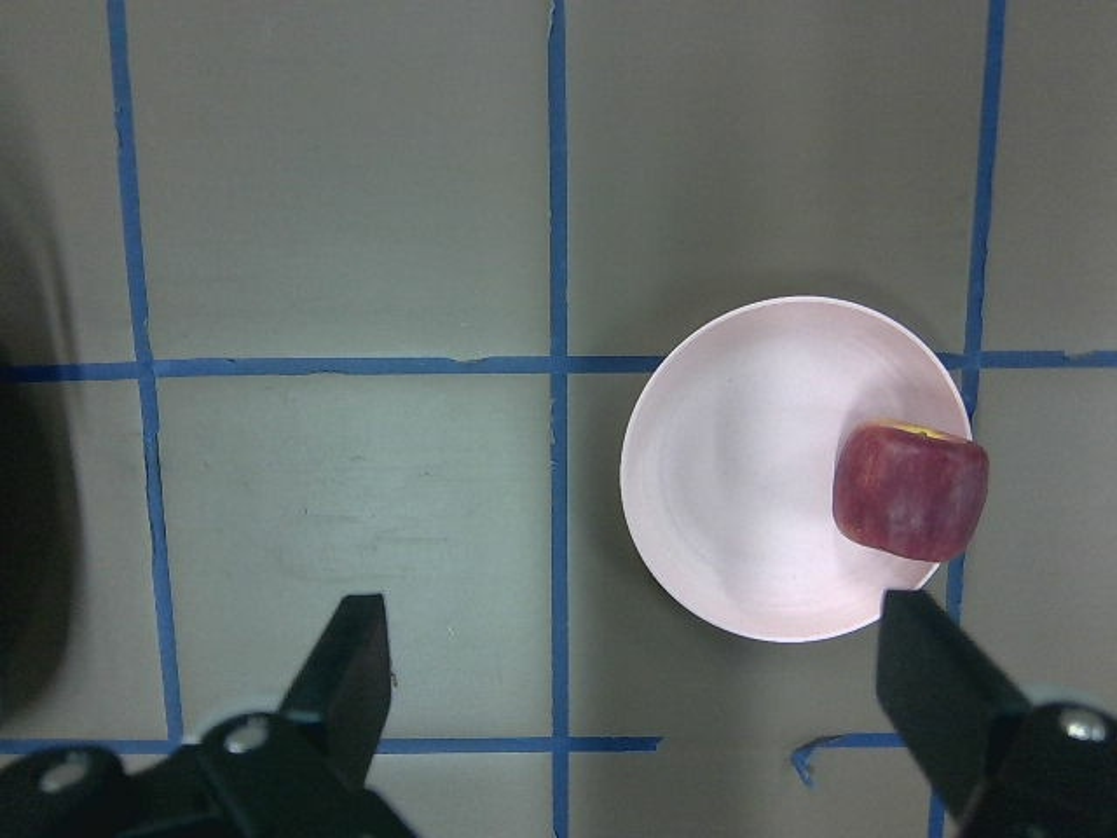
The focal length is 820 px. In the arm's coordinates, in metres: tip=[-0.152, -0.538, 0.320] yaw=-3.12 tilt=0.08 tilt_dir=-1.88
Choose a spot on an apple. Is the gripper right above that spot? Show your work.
Apple: pixel (910, 480)
Going straight down, the gripper lands at: (590, 414)
Offset right in the picture: about 0.156 m
Offset up in the picture: about -0.027 m
Picture right, in the arm's axes = (cos(yaw), sin(yaw)) = (cos(-3.12), sin(-3.12)) = (-1.000, -0.022)
Picture up, in the arm's axes = (-sin(yaw), cos(yaw)) = (0.022, -1.000)
Move = offset right * picture right + offset up * picture up = 0.156 * (-1.000, -0.022) + (-0.027) * (0.022, -1.000) = (-0.157, 0.024) m
Goal = tip + move = (-0.152, -0.538) + (-0.157, 0.024) = (-0.309, -0.514) m
Length of the move = sqrt((-0.157)^2 + 0.024^2) = 0.159 m
Lined up (within 0.02 m)? 0.159 >= 0.02, so no
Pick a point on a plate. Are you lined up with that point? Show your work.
Plate: pixel (742, 419)
Going straight down, the gripper lands at: (590, 414)
Offset right in the picture: about 0.087 m
Offset up in the picture: about -0.005 m
Picture right, in the arm's axes = (cos(yaw), sin(yaw)) = (cos(-3.12), sin(-3.12)) = (-1.000, -0.022)
Picture up, in the arm's axes = (-sin(yaw), cos(yaw)) = (0.022, -1.000)
Move = offset right * picture right + offset up * picture up = 0.087 * (-1.000, -0.022) + (-0.005) * (0.022, -1.000) = (-0.087, 0.003) m
Goal = tip + move = (-0.152, -0.538) + (-0.087, 0.003) = (-0.239, -0.535) m
Length of the move = sqrt((-0.087)^2 + 0.003^2) = 0.087 m
Lined up (within 0.02 m)? 0.087 >= 0.02, so no
